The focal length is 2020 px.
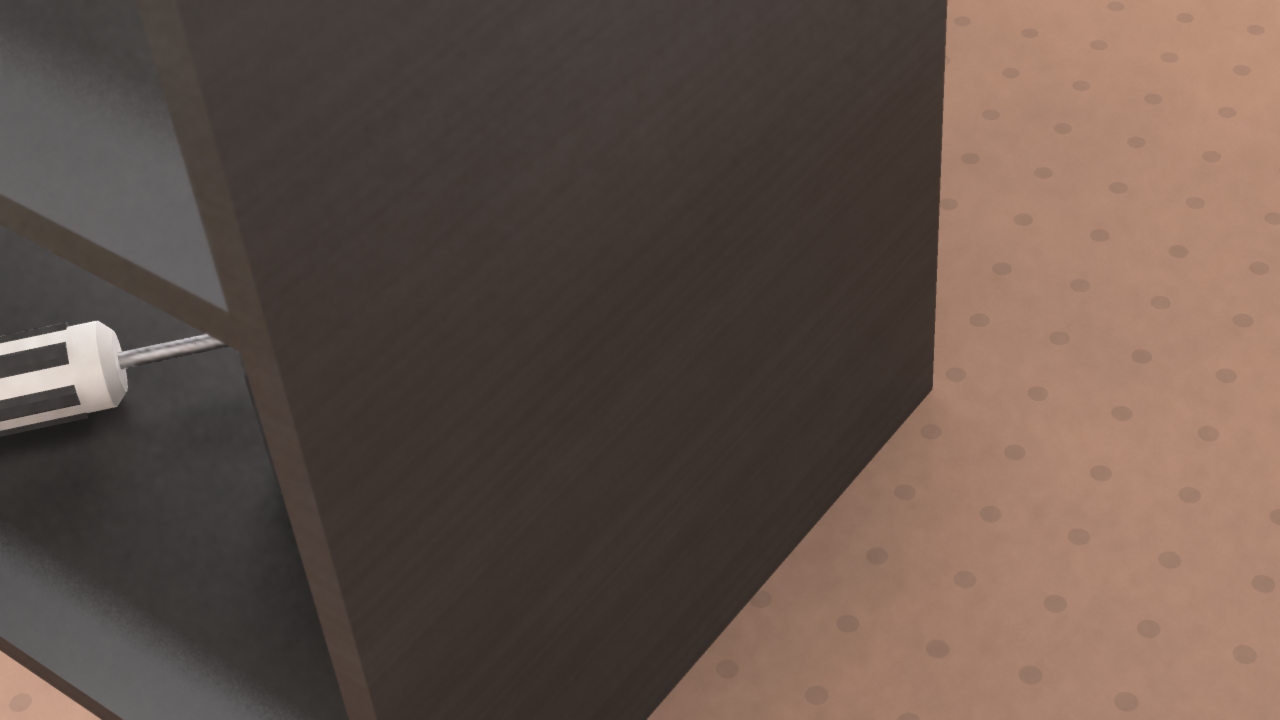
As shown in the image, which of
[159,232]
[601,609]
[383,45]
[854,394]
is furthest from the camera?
[854,394]

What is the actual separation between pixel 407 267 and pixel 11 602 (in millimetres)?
200

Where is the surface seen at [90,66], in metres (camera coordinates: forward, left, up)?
(0.321, 0.087, 0.047)

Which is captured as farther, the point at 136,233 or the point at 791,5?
the point at 791,5

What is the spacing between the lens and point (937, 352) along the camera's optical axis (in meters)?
0.493

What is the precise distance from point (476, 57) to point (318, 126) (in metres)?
0.032

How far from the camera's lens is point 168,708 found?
42.4 cm

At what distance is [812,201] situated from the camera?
1.285ft

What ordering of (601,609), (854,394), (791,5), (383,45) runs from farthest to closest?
(854,394)
(601,609)
(791,5)
(383,45)

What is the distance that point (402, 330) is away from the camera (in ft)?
0.973

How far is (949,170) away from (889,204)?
0.411 feet

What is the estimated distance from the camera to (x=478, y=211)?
0.301m

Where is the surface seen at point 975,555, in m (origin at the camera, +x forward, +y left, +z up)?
(0.447, -0.074, -0.043)

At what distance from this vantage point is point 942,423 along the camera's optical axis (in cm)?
47.6

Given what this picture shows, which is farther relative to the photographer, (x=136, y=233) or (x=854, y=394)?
(x=854, y=394)

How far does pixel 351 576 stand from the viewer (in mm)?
311

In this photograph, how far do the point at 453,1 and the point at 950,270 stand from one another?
0.854ft

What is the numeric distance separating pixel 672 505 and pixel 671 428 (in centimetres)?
2.0

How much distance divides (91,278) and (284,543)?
113 mm

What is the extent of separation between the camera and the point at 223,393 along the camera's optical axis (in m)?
0.490

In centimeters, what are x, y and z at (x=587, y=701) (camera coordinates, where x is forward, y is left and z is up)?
(39.5, 1.0, -6.7)

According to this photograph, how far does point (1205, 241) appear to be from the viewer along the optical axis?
1.687ft

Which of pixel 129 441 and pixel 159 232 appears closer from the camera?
pixel 159 232
